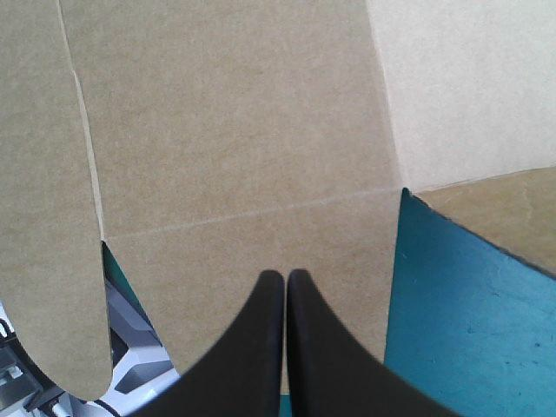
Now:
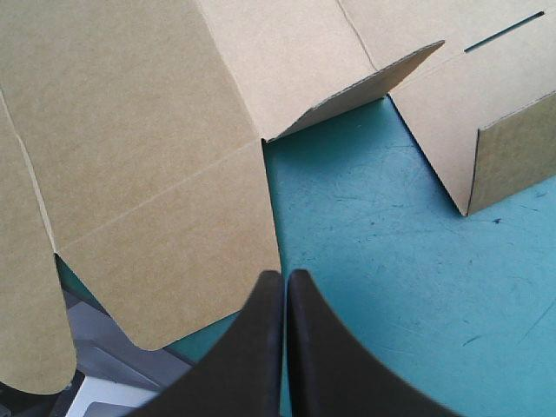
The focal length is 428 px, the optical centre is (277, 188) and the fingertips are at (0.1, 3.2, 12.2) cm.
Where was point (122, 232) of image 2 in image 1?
[182, 245]
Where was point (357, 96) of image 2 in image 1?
out of view
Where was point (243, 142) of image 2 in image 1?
[374, 185]
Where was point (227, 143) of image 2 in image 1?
[347, 179]
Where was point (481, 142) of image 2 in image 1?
out of view
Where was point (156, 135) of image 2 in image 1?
[248, 132]
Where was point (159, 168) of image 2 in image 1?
[243, 180]
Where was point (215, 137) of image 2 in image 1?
[331, 163]
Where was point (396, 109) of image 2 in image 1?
out of view
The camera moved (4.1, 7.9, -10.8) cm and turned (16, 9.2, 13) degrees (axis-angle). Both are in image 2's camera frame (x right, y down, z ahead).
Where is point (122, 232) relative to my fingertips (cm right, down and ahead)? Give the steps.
In image 1: (182, 245)
Lens distortion: small
Without the rotation = (182, 245) rotated by (-16, -9.2, -13) degrees = (127, 413)
Shift in y = 413 - 232 = 181 px
Pixels from centre = 413 - 188 = 225 px
Depth = (focal length * move down - pixels from centre * move ahead) / shift = (428 * 7.9 - 225 * (-10.8)) / 181 = (3381.2 - (-2430)) / 181 = 5811.2 / 181 = 32.1 cm
Right of the camera = (x - centre x) * depth / focal length = (122 - 277) * 32.1 / 428 = -11.6 cm
Down from the camera = (y - centre y) * depth / focal length = (232 - 188) * 32.1 / 428 = 3.3 cm
Offset = (right, down, depth) - fingertips = (-11.6, 3.3, 32.1) - (0.1, 3.2, 12.2) = (-11.7, 0.1, 19.9) cm
Is that point where the fingertips would close? no
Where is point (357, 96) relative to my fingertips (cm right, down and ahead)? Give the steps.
In image 1: out of view, so can't triangulate
Estimated depth ~ 26.4 cm
Right of the camera = (x - centre x) * depth / focal length = (357 - 277) * 26.4 / 428 = 4.9 cm
Down from the camera = (y - centre y) * depth / focal length = (96 - 188) * 26.4 / 428 = -5.7 cm
Offset = (right, down, depth) - fingertips = (4.9, -5.7, 26.4) - (0.1, 3.2, 12.2) = (4.8, -8.9, 14.2) cm
Is that point where the fingertips would close? no
